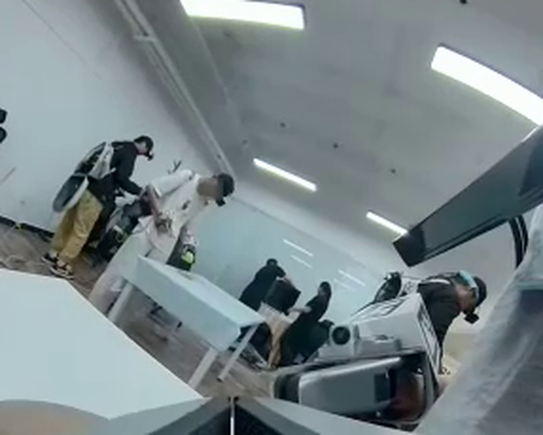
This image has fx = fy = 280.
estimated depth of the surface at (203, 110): 425.8 cm.
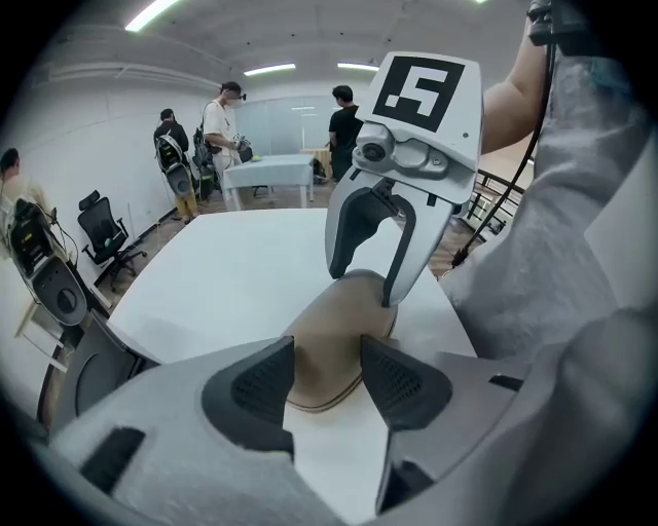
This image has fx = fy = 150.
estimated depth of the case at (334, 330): 10.1 cm.
